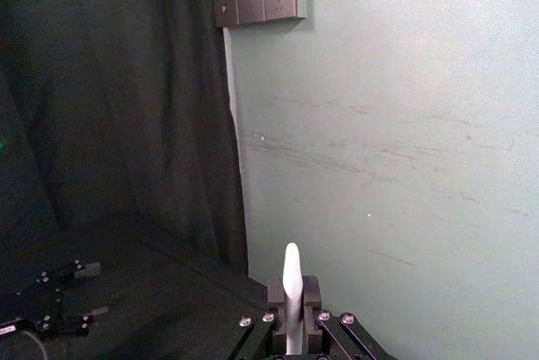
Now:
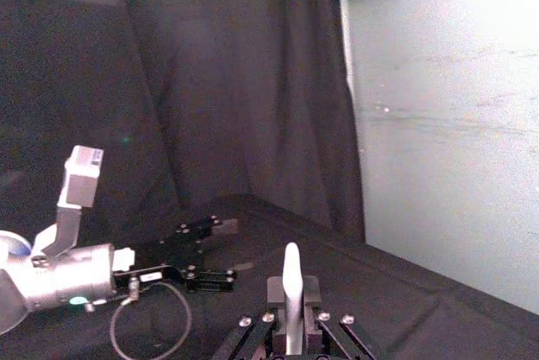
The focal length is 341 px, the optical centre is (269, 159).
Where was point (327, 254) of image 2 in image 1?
[192, 280]
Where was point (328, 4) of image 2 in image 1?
[212, 38]
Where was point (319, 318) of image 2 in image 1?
on the gripper
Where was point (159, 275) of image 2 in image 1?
[13, 328]
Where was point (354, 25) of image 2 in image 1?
[236, 58]
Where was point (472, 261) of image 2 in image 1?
[326, 269]
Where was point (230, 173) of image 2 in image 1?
[114, 193]
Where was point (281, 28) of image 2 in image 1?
[166, 55]
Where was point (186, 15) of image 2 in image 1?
[63, 38]
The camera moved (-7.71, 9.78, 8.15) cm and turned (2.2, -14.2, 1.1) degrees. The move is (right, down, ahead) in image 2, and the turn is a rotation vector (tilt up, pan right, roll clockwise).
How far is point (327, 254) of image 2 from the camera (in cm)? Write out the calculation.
Match in image 1: (192, 280)
Lens distortion: small
With the camera's turn undone = (192, 280) rotated by (-2.2, 14.2, -1.1) degrees = (280, 293)
Disparity in x = 280 - 327 = -47 px
Pixels from centre = 280 - 269 = 11 px
Depth = (focal length · move right - pixels from centre · move ahead) / disparity = (341 · (-7.71) - 11 · 8.15) / (-47) = (-2629.11 - 89.65) / (-47) = -2718.76 / (-47) = 57.8 cm
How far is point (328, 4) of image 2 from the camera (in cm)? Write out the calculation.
Match in image 1: (212, 38)
Lens distortion: small
With the camera's turn undone = (212, 38) rotated by (-2.2, 14.2, -1.1) degrees = (295, 54)
Disparity in y = 54 - 4 = 50 px
Pixels from centre = 54 - 159 = -105 px
Depth = (focal length · move down - pixels from centre · move ahead) / disparity = (341 · 9.78 - (-105) · 8.15) / 50 = (3334.98 - (-855.75)) / 50 = 4190.73 / 50 = 83.8 cm
